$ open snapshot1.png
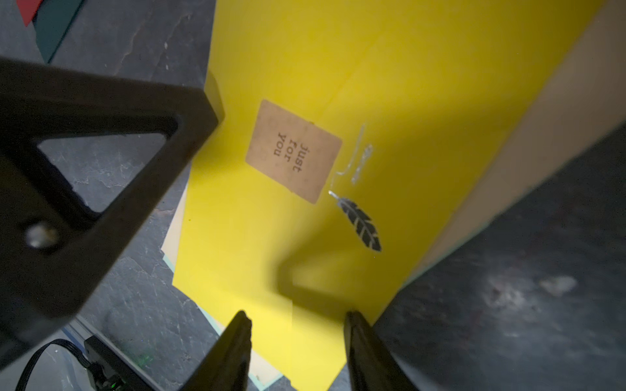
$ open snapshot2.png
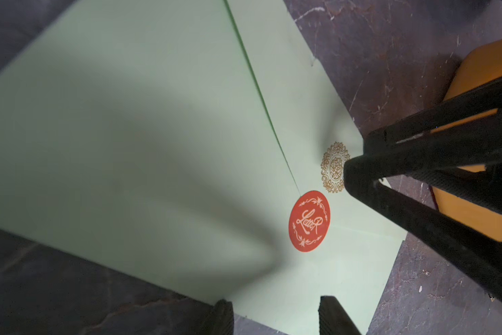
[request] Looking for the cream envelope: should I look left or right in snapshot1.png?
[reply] right
